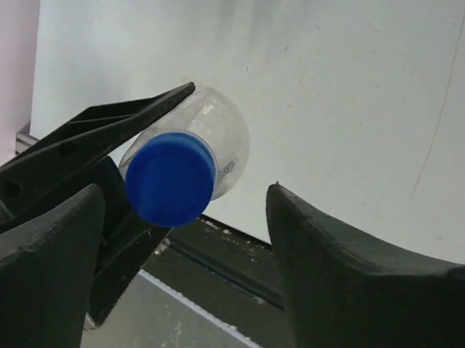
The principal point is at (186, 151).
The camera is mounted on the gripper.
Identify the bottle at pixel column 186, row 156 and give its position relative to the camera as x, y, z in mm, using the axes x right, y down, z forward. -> [0, 2, 111]
